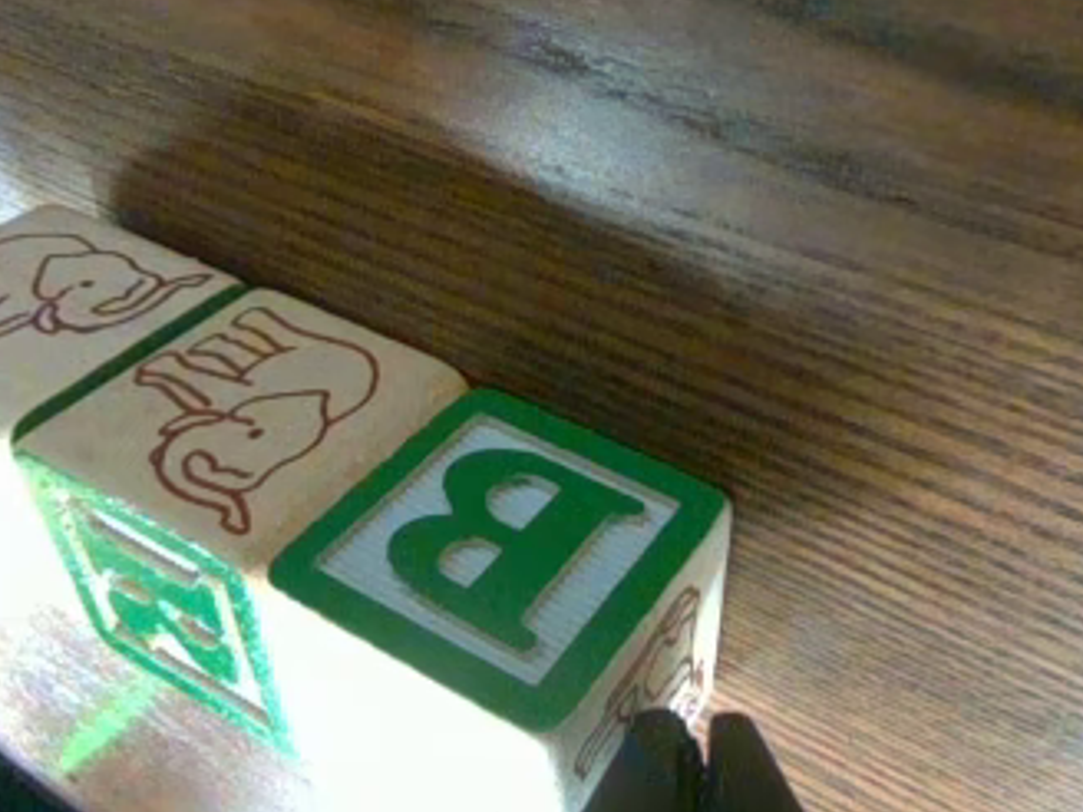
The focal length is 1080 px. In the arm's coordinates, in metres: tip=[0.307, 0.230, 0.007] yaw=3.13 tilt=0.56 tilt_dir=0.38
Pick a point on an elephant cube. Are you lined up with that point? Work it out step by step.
Elephant cube: at (203, 457)
Going straight down, the gripper lands at: (771, 636)
Gap right in the image: about -0.045 m
Gap up in the image: about 0.021 m
Image right, in the arm's axes = (cos(yaw), sin(yaw)) = (cos(3.13), sin(3.13)) = (-1.000, 0.012)
Image up, in the arm's axes = (-sin(yaw), cos(yaw)) = (-0.012, -1.000)
Move = gap right * image right + gap up * image up = -0.045 * (-1.000, 0.012) + 0.021 * (-0.012, -1.000) = (0.045, -0.022) m
Target = tip + move = (0.307, 0.230) + (0.045, -0.022) = (0.352, 0.208) m
Distance to move = sqrt(0.045^2 + (-0.022)^2) = 0.050 m
Lined up (within 0.02 m)? 0.050 >= 0.02, so no
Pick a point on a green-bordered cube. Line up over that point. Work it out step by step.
Green-bordered cube: at (516, 559)
Going straight down, the gripper lands at: (771, 636)
Gap right in the image: about -0.015 m
Gap up in the image: about 0.020 m
Image right, in the arm's axes = (cos(yaw), sin(yaw)) = (cos(3.13), sin(3.13)) = (-1.000, 0.012)
Image up, in the arm's axes = (-sin(yaw), cos(yaw)) = (-0.012, -1.000)
Move = gap right * image right + gap up * image up = -0.015 * (-1.000, 0.012) + 0.020 * (-0.012, -1.000) = (0.015, -0.020) m
Target = tip + move = (0.307, 0.230) + (0.015, -0.020) = (0.322, 0.210) m
Distance to move = sqrt(0.015^2 + (-0.020)^2) = 0.025 m
Lined up already (within 0.02 m)? 0.025 >= 0.02, so no
